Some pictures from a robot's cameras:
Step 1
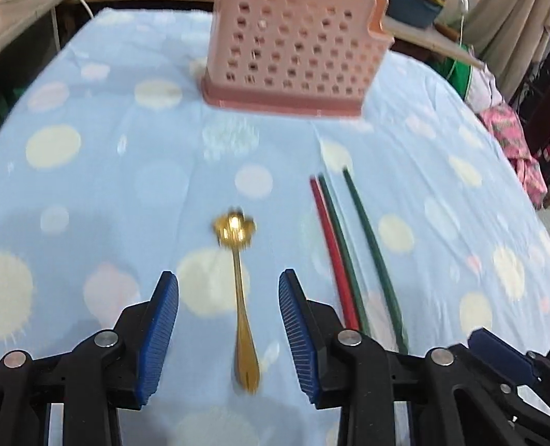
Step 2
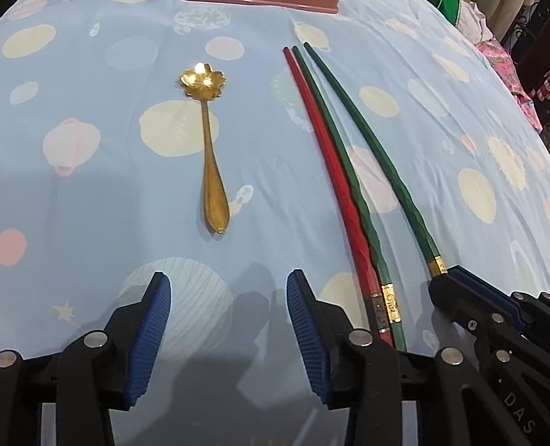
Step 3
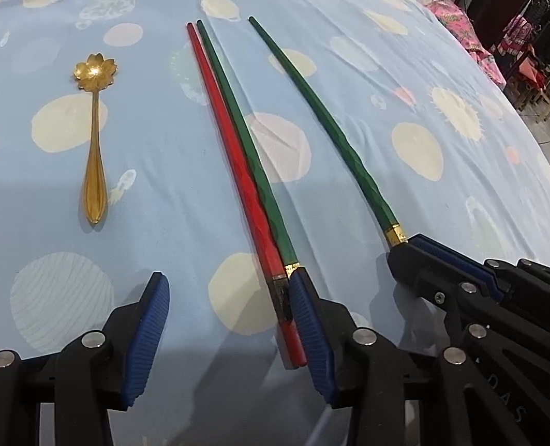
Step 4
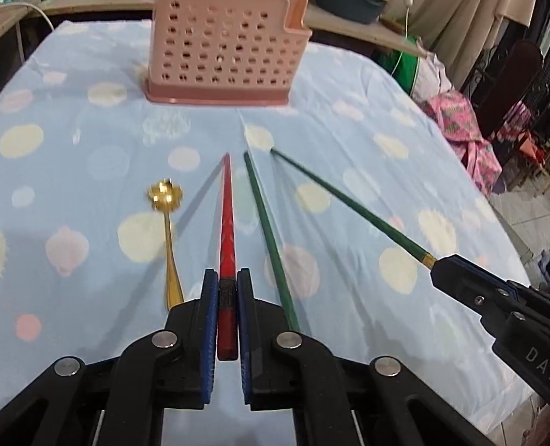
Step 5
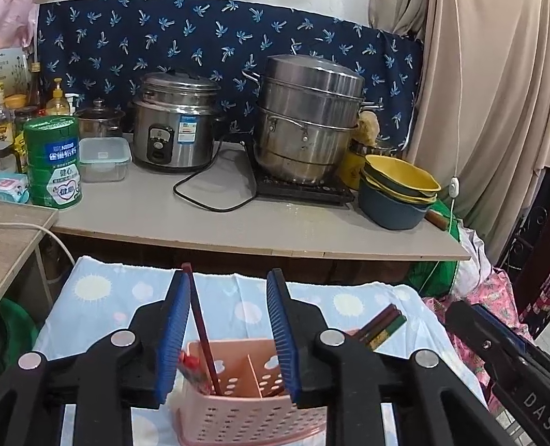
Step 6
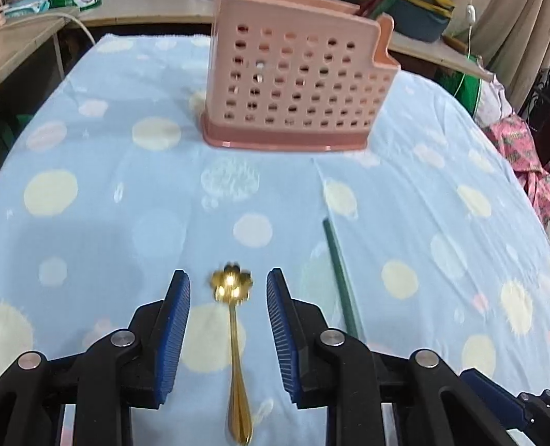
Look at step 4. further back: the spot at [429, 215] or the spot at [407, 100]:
The spot at [407, 100]
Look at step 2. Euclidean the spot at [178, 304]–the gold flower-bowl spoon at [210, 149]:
9cm
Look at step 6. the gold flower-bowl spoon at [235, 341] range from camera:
19cm
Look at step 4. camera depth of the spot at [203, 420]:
16cm
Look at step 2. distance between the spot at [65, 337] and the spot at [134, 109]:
13cm
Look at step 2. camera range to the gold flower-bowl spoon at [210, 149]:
17cm
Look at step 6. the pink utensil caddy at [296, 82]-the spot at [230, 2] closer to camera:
The spot at [230, 2]
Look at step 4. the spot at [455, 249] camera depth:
32cm
